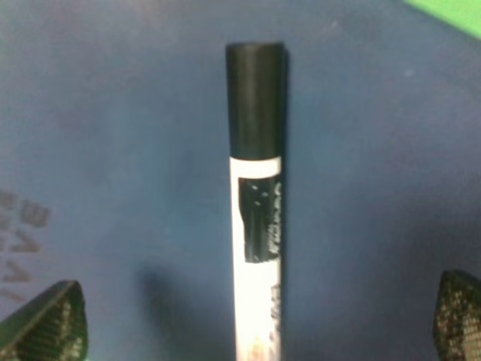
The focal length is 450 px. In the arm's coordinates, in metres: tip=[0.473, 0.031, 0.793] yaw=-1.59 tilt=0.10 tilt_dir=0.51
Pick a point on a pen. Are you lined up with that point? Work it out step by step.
Pen: at (255, 195)
Going straight down, the gripper lands at: (257, 262)
Gap right in the image ≈ 0.000 m
Gap up in the image ≈ 0.022 m
Image right, in the arm's axes = (cos(yaw), sin(yaw)) = (cos(-1.59), sin(-1.59)) = (-0.019, -1.000)
Image up, in the arm's axes = (-sin(yaw), cos(yaw)) = (1.000, -0.019)
Move = gap right · image right + gap up · image up = 0.000 · (-0.019, -1.000) + 0.022 · (1.000, -0.019) = (0.022, 0.000) m
Target = tip + move = (0.473, 0.031) + (0.022, 0.000) = (0.495, 0.031) m
Distance to move = √(0.022² + 0.000²) = 0.022 m
Lined up (within 0.02 m)? 0.022 ≥ 0.02, so no
